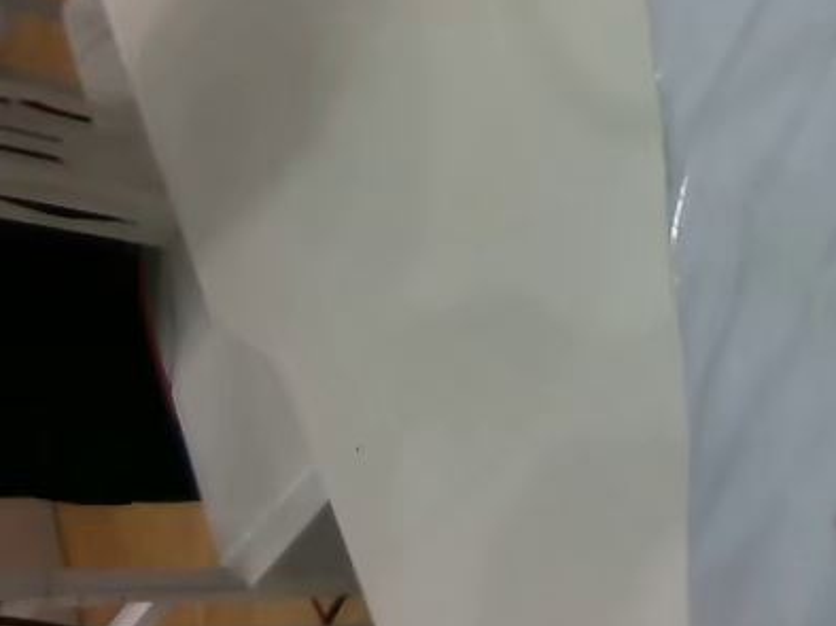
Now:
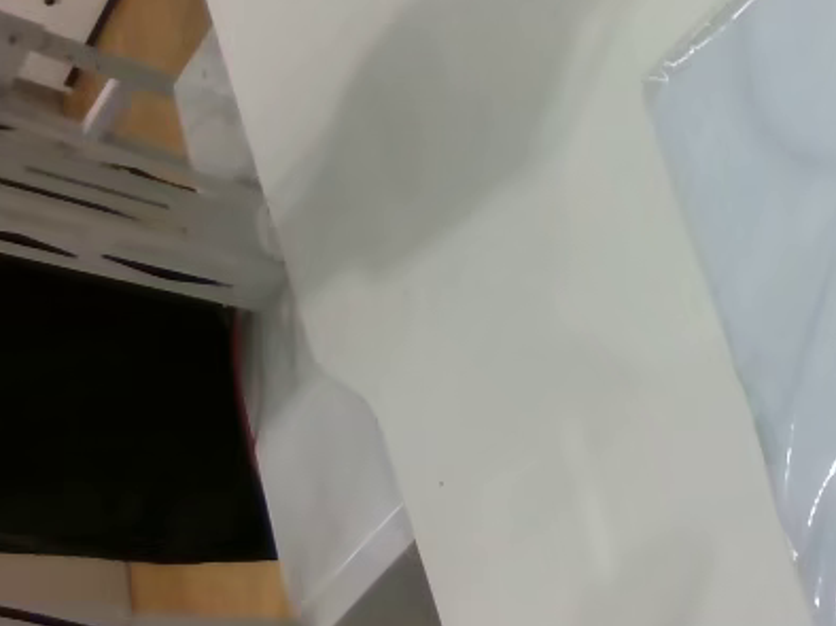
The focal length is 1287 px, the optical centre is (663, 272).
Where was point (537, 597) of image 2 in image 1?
[465, 575]
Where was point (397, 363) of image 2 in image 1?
[302, 319]
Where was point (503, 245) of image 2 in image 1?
[412, 187]
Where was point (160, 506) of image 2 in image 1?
[76, 454]
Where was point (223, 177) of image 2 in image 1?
[115, 105]
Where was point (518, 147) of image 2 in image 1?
[423, 77]
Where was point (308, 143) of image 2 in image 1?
[193, 75]
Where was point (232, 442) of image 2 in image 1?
[148, 385]
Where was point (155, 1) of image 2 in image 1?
out of view
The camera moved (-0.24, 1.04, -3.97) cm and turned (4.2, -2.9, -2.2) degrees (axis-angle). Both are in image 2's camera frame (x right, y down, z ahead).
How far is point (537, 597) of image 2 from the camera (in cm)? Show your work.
Match in image 1: (465, 575)
Lens distortion: small
Corrected for the turn = (465, 575) rotated by (-4.2, 2.9, 2.2) degrees = (515, 667)
Disparity in y = 667 - 597 = 70 px
Pixels from centre = 667 - 272 = 395 px
Depth = (focal length * move down - pixels from centre * move ahead) / disparity = (1287 * 1.04 - 395 * (-3.97)) / 70 = (1338.48 - (-1568.15)) / 70 = 2906.63 / 70 = 41.5 cm
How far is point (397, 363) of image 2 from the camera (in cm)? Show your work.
Match in image 1: (302, 319)
Lens distortion: small
Corrected for the turn = (302, 319) rotated by (-4.2, 2.9, 2.2) degrees = (366, 400)
Disparity in y = 400 - 363 = 37 px
Pixels from centre = 400 - 272 = 128 px
Depth = (focal length * move down - pixels from centre * move ahead) / disparity = (1287 * 1.04 - 128 * (-3.97)) / 37 = (1338.48 - (-508.16)) / 37 = 1846.64 / 37 = 49.9 cm
